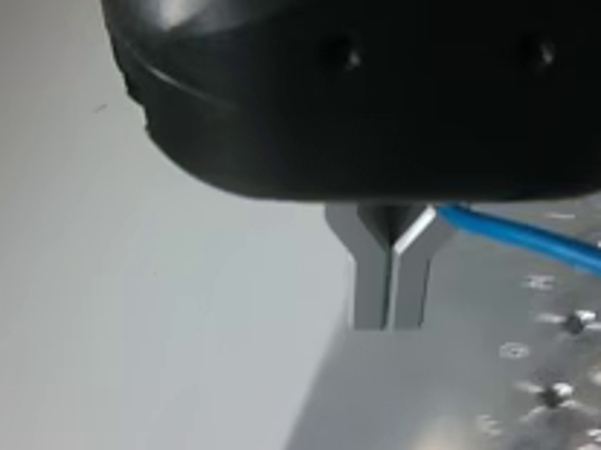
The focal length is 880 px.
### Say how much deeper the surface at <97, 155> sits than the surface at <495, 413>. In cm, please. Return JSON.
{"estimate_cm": 11.3}

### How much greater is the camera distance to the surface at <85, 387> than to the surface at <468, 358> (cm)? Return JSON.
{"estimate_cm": 4.4}

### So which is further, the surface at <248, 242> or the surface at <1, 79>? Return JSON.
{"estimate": "surface at <1, 79>"}

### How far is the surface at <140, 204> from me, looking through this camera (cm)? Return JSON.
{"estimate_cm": 30.1}

